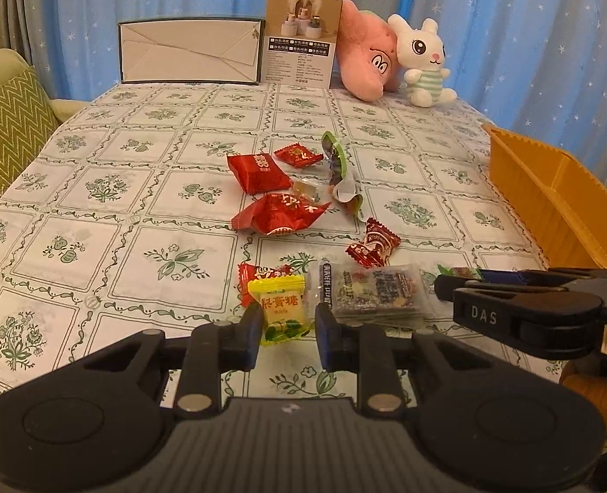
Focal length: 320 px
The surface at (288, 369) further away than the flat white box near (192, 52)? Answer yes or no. no
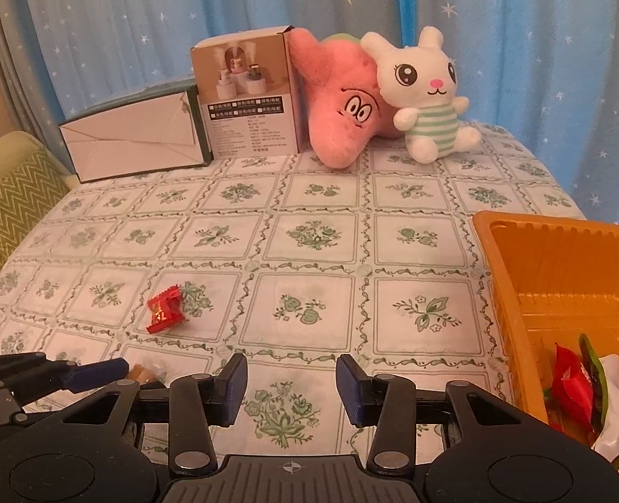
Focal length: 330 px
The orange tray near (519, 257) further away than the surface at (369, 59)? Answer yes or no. no
